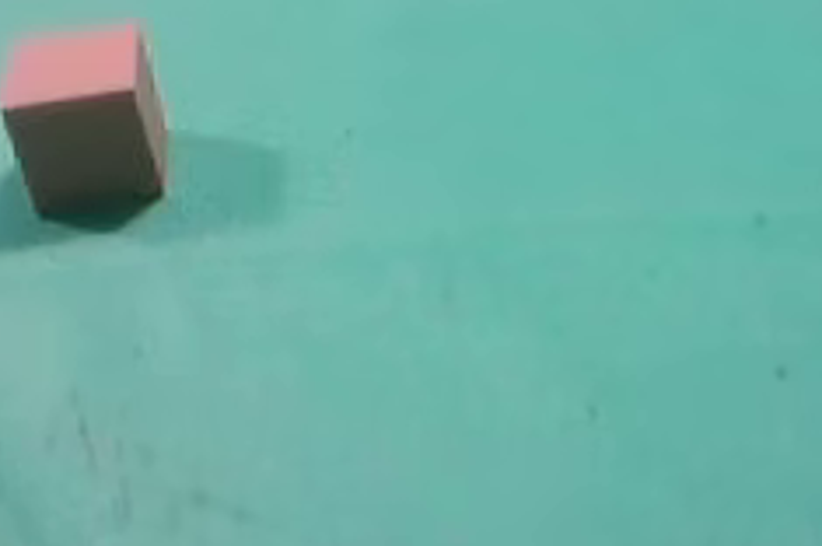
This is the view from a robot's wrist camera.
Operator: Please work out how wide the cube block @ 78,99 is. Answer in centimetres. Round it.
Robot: 3 cm
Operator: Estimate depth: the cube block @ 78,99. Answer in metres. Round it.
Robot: 0.39 m
